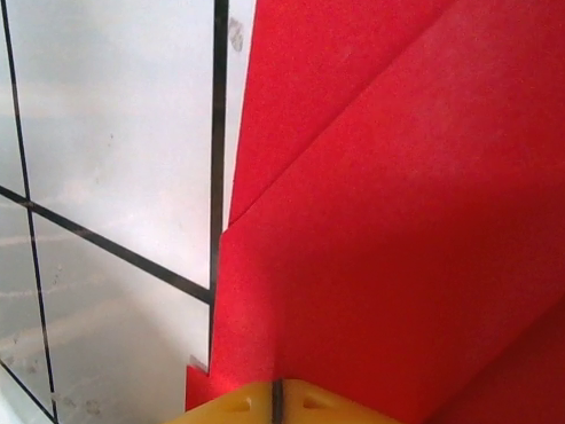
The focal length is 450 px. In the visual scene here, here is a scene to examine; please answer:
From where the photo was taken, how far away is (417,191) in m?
0.064

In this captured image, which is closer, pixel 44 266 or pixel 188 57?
pixel 188 57

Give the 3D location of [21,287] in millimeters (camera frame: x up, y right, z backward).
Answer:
(-31, -110, -184)

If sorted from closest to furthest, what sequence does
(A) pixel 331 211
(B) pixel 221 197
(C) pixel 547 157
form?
(C) pixel 547 157
(A) pixel 331 211
(B) pixel 221 197

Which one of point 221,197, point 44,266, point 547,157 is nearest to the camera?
point 547,157

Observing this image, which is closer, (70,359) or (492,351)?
(492,351)

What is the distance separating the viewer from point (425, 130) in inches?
2.45

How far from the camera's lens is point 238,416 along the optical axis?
0.238 ft

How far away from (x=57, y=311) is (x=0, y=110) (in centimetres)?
7.6

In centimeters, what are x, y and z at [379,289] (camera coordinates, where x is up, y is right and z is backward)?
(-1.2, 1.5, -7.1)

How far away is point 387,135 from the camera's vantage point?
2.59 inches

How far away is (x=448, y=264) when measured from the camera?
6.3 cm

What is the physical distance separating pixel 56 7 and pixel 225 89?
6.8cm

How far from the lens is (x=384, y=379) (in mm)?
74

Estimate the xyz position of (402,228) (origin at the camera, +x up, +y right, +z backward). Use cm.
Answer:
(-0.2, 1.8, -6.7)

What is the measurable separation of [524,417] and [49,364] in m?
0.180

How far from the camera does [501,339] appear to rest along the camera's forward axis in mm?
61

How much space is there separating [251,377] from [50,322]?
0.363 feet

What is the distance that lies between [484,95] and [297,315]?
49 mm

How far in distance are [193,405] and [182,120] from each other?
7.3 centimetres

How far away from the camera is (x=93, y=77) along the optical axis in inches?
4.64

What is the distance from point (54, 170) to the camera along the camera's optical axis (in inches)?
5.61
